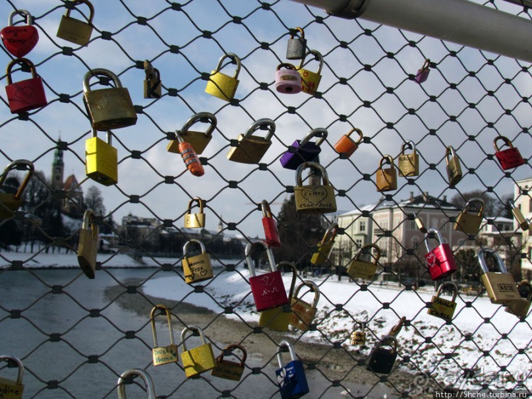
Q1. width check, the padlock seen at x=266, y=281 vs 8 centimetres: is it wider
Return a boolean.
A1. False

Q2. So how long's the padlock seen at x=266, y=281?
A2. 7.4 centimetres.

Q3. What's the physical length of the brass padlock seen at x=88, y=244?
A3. I make the brass padlock seen at x=88, y=244 about 6.4 centimetres.

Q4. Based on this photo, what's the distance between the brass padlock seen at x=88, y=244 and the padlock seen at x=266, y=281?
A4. 19.2 centimetres or so.

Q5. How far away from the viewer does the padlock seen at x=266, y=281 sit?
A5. I'd estimate 85.0 centimetres.

